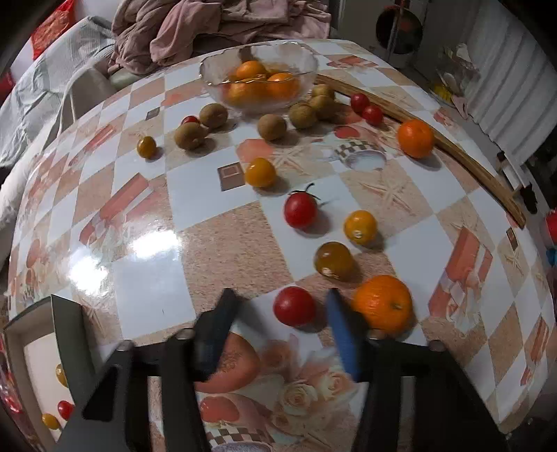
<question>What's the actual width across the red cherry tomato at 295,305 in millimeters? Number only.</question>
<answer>22</answer>
